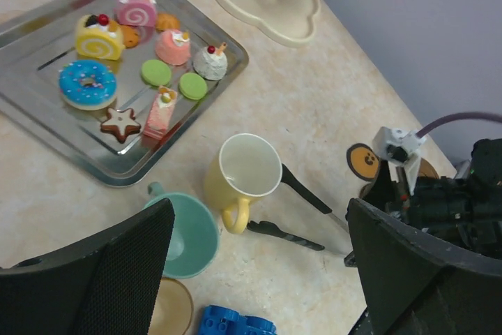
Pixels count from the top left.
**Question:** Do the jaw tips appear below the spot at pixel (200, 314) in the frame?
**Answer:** No.

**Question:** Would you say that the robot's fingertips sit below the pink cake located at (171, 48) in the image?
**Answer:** Yes.

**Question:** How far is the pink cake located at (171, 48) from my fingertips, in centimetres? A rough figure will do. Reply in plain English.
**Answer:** About 40 centimetres.

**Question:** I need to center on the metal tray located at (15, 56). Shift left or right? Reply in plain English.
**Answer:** I'd say left.

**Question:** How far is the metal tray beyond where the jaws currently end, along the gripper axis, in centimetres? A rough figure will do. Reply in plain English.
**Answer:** 27 centimetres from the fingertips.

